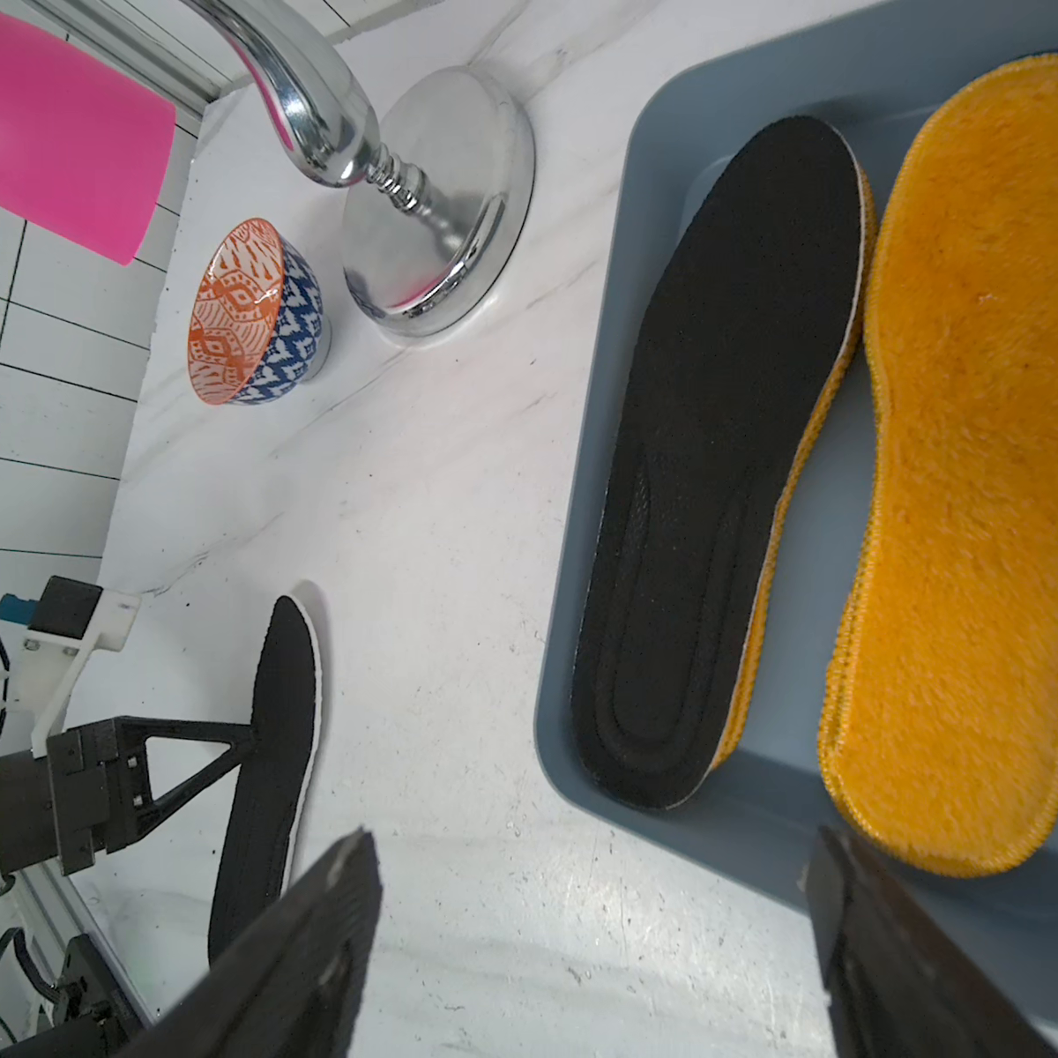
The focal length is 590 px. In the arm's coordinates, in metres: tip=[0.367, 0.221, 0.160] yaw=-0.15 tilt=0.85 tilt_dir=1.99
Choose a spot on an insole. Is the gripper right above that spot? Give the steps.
Insole: at (750, 321)
Where the gripper would land: (806, 758)
Gap right in the image ≈ -0.002 m
Gap up in the image ≈ 0.148 m
Image right, in the arm's axes = (cos(yaw), sin(yaw)) = (cos(-0.15), sin(-0.15)) = (0.989, -0.149)
Image up, in the arm's axes = (-sin(yaw), cos(yaw)) = (0.149, 0.989)
Move = gap right * image right + gap up * image up = -0.002 * (0.989, -0.149) + 0.148 * (0.149, 0.989) = (0.020, 0.147) m
Goal = tip + move = (0.367, 0.221) + (0.020, 0.147) = (0.387, 0.368) m
Distance to move = sqrt(0.020^2 + 0.147^2) = 0.148 m
Lined up (within 0.02 m)? 0.148 >= 0.02, so no
